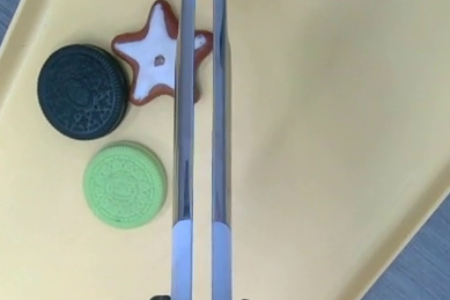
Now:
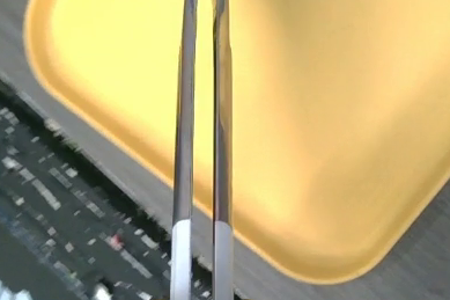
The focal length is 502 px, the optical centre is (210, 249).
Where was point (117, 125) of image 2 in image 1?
out of view
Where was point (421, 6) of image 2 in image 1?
[254, 273]
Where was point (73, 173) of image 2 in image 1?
out of view
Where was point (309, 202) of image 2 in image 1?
out of view
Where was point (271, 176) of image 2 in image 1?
out of view
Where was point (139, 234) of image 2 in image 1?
out of view
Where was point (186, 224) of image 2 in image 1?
moved
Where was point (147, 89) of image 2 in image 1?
out of view
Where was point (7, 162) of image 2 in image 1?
out of view
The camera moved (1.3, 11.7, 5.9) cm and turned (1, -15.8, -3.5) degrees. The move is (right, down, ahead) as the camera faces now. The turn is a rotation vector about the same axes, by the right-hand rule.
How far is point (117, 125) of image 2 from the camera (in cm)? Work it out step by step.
Match in image 1: out of view, so can't triangulate
Depth by eye ≈ 26.7 cm
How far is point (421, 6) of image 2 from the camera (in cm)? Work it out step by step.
Match in image 1: (254, 273)
Lens distortion: small
Without the rotation = (254, 273) rotated by (-1, 15.8, 3.5) degrees = (399, 291)
Shift in y = 291 - 6 = 285 px
Pixels from centre = 291 - 249 = 42 px
Depth = (focal length * move down - pixels from centre * move ahead) / shift = (502 * 11.7 - 42 * 5.9) / 285 = (5873.4 - 247.8) / 285 = 5625.6 / 285 = 19.7 cm
